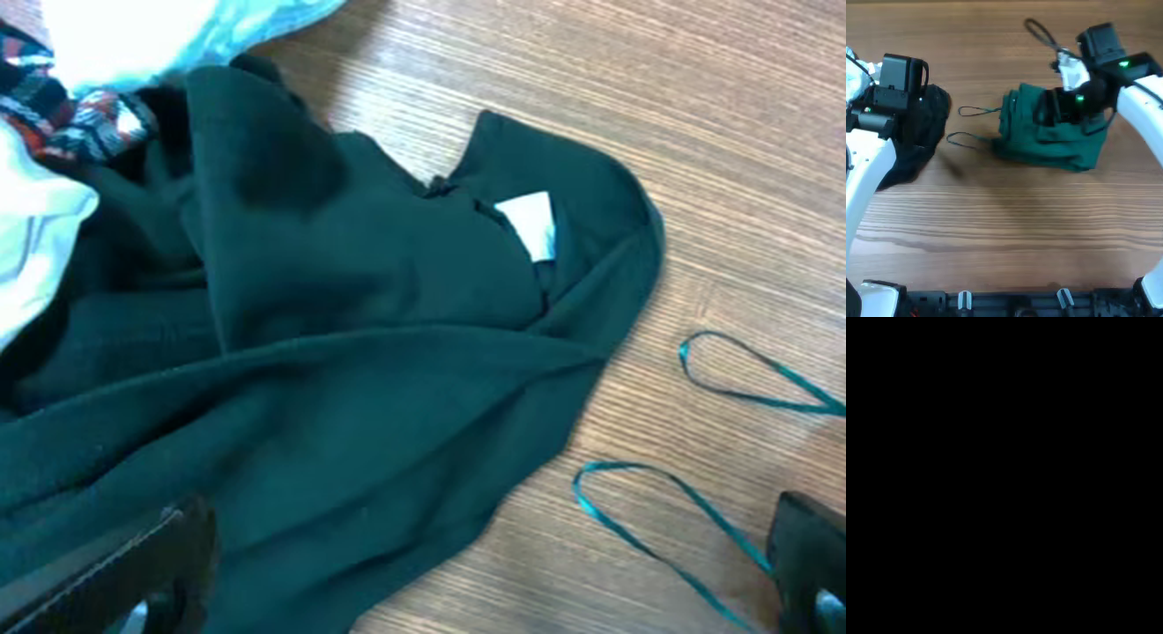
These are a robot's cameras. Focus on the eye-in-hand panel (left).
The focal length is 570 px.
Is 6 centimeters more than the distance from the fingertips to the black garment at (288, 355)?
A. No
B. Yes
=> A
